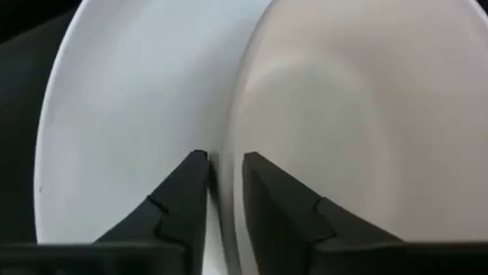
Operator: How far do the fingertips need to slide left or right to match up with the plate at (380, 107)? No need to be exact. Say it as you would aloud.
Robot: right by eight centimetres
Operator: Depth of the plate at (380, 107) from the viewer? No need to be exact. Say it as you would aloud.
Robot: nineteen centimetres
